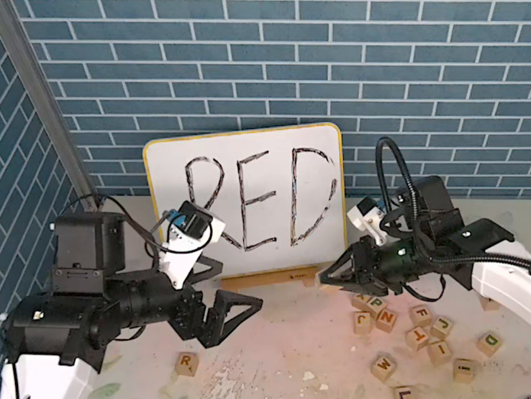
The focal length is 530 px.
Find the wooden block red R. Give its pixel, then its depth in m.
(185, 363), 0.938 m
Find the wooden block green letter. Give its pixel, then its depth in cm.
(488, 343), 97.0 cm
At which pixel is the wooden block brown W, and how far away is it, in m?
(383, 364), 0.938 m
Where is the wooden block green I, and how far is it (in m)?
(464, 368), 0.938 m
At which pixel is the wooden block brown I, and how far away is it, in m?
(439, 351), 0.960 m
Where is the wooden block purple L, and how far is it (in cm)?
(405, 397), 89.5 cm
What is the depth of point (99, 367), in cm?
50.0
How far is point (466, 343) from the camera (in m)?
0.99
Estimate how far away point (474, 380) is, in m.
0.94
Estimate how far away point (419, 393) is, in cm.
93.4
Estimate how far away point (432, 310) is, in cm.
102.9
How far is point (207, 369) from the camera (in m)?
0.96
